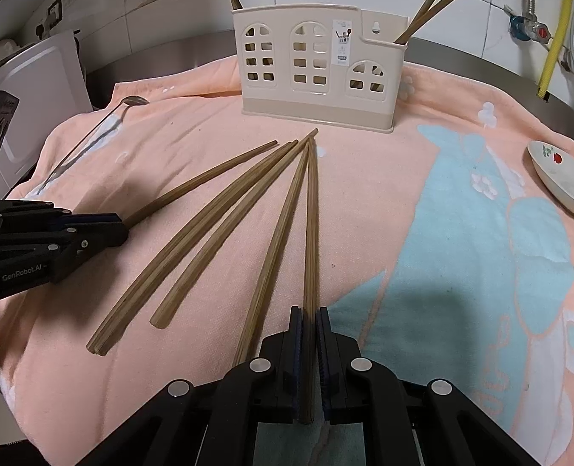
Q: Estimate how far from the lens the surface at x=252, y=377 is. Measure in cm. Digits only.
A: 6.8
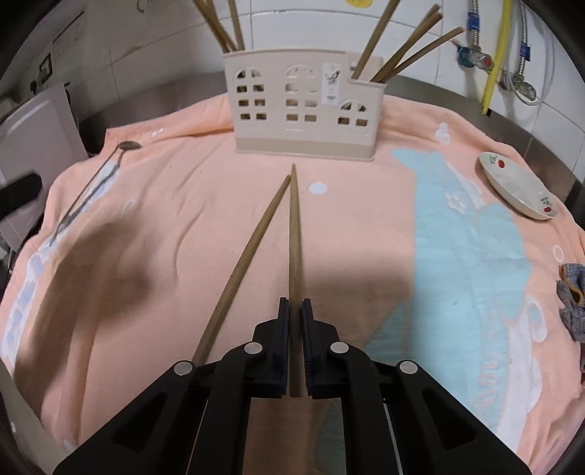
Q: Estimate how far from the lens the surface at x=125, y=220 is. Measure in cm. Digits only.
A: 20.3
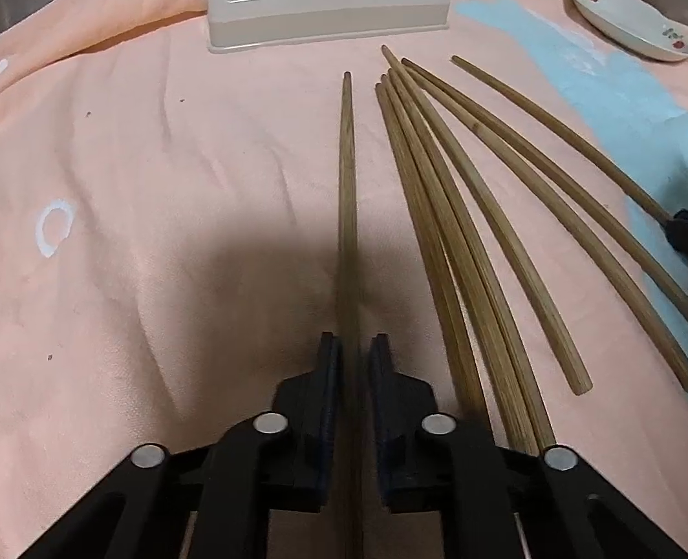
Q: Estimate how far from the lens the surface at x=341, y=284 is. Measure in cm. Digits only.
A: 14.2
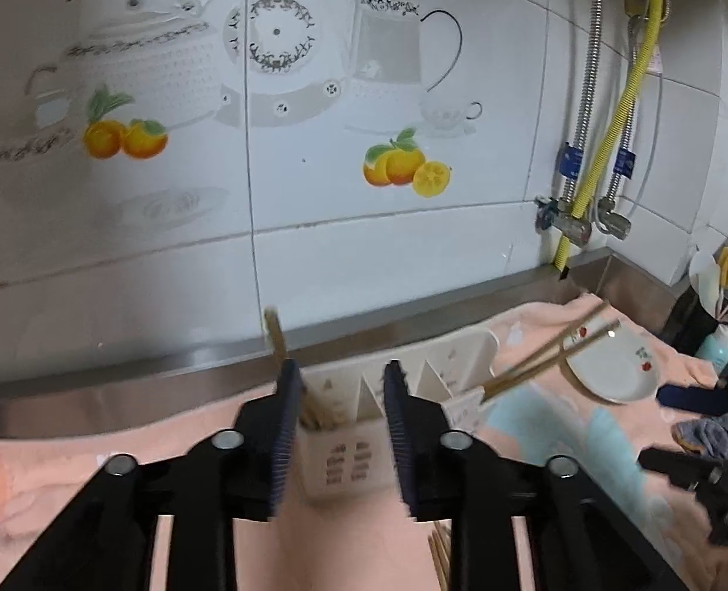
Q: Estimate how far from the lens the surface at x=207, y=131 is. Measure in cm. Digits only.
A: 22.6
